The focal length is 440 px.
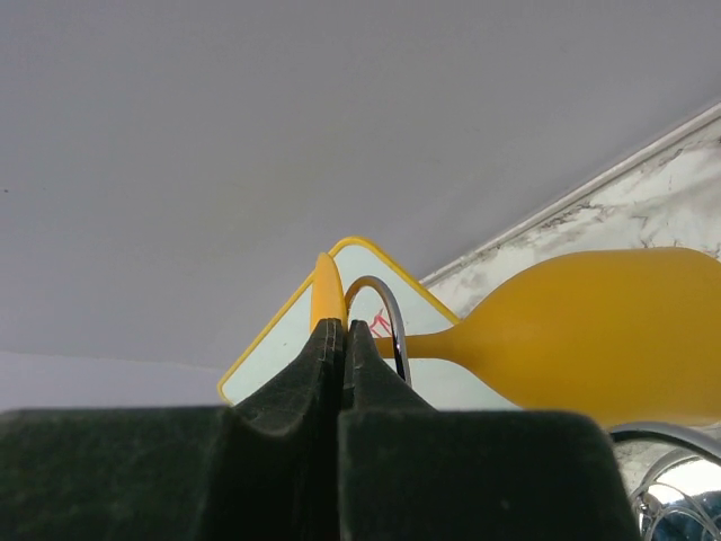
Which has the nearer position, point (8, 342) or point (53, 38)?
point (53, 38)

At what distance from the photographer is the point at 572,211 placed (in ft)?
1.56

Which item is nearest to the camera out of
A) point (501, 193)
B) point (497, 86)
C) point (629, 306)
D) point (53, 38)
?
point (629, 306)

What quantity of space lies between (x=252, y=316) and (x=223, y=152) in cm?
38.5

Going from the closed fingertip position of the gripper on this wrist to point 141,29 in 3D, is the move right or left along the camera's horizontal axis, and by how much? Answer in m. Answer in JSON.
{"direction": "left", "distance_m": 0.134}

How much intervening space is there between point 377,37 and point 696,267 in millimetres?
236

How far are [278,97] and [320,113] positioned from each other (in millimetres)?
35

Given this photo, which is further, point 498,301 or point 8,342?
point 8,342

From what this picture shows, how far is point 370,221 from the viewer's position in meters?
0.50

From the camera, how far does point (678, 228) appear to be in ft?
1.26

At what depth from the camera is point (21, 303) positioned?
1.894ft

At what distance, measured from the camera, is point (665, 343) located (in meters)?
0.16

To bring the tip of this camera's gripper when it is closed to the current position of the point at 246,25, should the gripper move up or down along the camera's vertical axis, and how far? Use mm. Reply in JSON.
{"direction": "up", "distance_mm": 178}

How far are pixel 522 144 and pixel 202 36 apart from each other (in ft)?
0.93

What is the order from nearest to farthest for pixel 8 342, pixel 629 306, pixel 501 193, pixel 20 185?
pixel 629 306 < pixel 20 185 < pixel 501 193 < pixel 8 342

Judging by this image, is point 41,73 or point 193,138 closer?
point 41,73

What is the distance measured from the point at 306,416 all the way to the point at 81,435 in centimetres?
4.2

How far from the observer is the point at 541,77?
343 mm

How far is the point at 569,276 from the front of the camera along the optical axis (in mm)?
171

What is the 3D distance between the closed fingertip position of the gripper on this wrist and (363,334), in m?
0.02

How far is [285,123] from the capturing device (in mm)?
355

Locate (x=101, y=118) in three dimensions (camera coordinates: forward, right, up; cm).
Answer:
(32.8, -19.7, 11.6)

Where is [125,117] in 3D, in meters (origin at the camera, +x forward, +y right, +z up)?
(0.330, -0.180, 0.118)

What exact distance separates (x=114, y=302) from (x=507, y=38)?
0.59 meters

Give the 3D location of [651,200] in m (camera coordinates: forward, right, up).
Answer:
(0.409, 0.270, 0.069)

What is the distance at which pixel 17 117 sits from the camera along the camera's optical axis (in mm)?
319

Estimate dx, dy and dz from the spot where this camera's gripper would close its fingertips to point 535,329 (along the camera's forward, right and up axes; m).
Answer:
(0.015, 0.070, -0.001)
